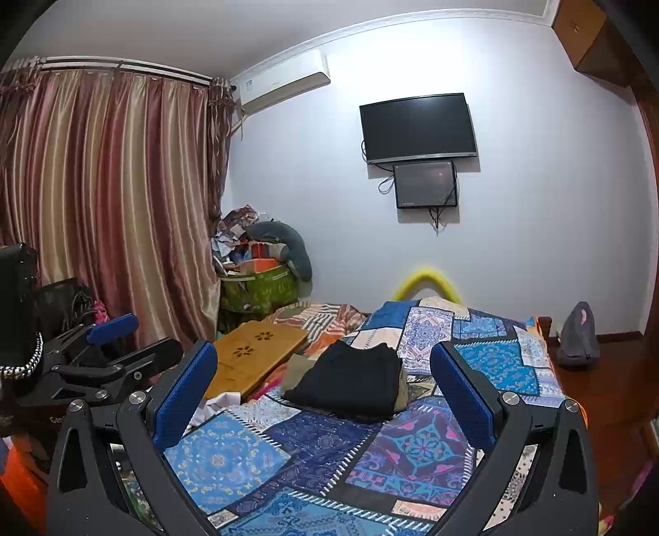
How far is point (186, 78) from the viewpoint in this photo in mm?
1528

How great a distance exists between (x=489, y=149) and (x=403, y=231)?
0.833 meters

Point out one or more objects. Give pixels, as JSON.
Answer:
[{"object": "grey bag", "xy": [577, 336]}]

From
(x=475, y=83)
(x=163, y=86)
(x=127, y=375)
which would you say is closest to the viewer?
(x=127, y=375)

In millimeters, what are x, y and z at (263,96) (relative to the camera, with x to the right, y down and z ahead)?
(-493, -1489, 1726)

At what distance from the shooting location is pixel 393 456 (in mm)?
340

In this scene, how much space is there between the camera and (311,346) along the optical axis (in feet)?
3.542

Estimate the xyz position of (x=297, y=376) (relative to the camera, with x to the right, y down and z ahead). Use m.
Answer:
(-0.065, 0.274, 0.643)

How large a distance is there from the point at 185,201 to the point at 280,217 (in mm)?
789

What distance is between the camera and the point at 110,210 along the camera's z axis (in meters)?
1.173

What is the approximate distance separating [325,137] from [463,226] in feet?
3.818

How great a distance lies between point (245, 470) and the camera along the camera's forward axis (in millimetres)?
341

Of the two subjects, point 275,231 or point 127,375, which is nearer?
point 127,375

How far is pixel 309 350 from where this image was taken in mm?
1053

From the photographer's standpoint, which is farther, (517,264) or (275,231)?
(275,231)

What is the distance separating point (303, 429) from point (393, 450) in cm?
19.5

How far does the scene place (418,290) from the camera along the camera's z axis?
1.652m

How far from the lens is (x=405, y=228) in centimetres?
161.5
